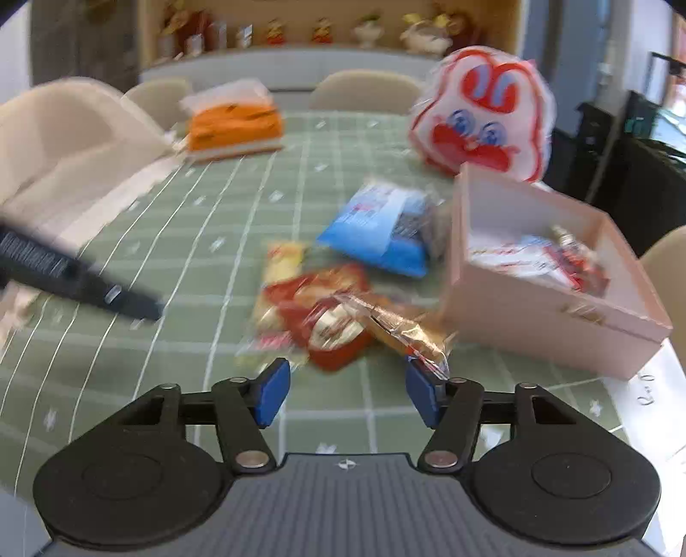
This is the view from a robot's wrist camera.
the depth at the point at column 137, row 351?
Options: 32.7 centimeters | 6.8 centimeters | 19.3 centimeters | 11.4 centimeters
19.3 centimeters
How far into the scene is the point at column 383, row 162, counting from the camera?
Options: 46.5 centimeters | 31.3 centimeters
46.5 centimeters
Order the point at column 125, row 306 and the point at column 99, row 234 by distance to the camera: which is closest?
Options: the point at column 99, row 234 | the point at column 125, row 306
the point at column 125, row 306
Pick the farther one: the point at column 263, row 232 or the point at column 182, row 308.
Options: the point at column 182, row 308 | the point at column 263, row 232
the point at column 263, row 232
